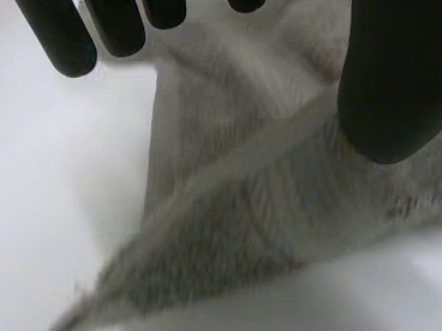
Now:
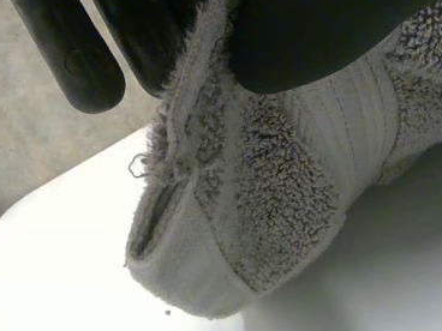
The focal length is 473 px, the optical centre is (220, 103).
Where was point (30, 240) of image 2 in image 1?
out of view
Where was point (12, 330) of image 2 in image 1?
out of view
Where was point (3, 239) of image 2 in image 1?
out of view
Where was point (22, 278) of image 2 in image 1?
out of view
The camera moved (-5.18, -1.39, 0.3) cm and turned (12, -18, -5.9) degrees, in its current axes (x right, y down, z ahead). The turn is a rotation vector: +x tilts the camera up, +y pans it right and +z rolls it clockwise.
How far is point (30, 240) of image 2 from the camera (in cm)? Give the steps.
In image 1: out of view, so can't triangulate
Depth by eye ≈ 54.8 cm
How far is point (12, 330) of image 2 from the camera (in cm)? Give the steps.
In image 1: out of view, so can't triangulate
Depth by eye ≈ 40.4 cm
